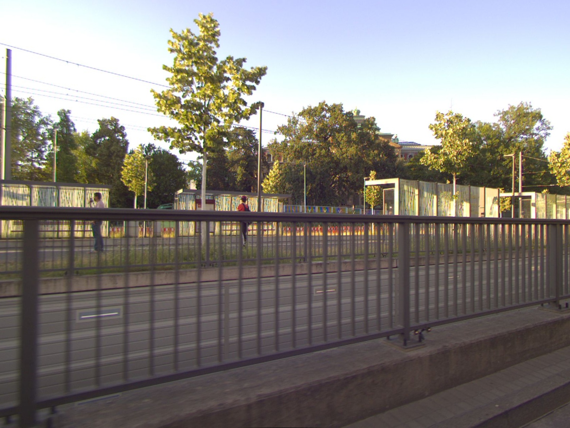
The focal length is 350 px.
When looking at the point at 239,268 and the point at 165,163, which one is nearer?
the point at 239,268

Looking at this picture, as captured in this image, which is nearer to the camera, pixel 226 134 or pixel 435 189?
pixel 226 134

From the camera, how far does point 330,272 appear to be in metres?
8.79

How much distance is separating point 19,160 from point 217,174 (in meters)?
35.2

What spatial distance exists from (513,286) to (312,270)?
533 cm

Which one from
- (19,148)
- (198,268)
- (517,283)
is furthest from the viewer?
(19,148)

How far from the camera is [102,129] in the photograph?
5821 cm

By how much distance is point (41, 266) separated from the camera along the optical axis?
698 centimetres

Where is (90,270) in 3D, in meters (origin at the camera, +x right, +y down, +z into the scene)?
(-3.68, 1.02, 6.63)

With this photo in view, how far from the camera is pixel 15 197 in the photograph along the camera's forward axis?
1788 cm

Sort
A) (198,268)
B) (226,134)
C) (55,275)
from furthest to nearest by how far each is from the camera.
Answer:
(226,134) > (198,268) > (55,275)

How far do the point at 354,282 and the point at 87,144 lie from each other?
61.3 metres

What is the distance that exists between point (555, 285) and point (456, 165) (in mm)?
10580

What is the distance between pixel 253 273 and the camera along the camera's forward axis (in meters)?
7.73

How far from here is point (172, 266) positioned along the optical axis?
7.34m

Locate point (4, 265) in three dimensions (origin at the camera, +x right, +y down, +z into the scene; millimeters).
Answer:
(-5635, 1006, 7051)

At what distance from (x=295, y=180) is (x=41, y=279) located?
176 feet

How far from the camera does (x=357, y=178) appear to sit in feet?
198

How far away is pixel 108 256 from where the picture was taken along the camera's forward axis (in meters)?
6.78

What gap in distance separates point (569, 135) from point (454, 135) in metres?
11.0

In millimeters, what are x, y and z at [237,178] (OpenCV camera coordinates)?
(-10837, -7591, 79379)

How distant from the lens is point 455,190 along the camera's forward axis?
13889 millimetres

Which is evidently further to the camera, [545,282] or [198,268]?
[198,268]
